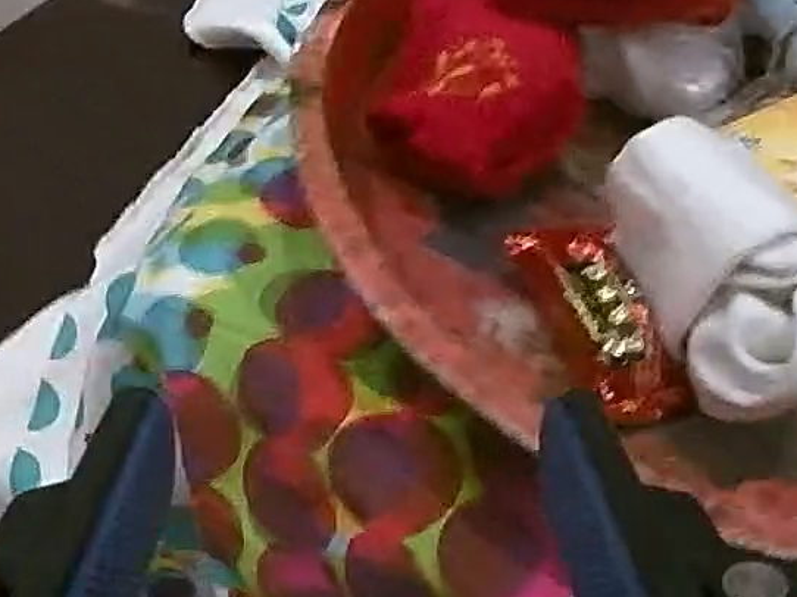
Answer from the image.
[request] gripper aperture needed for the red candy wrapper seen at (593,308) (millimeters)?
[reply] About 25 mm.
[request] Depth of the red candy wrapper seen at (593,308) from the viewer (millimeters)?
[reply] About 226 mm.
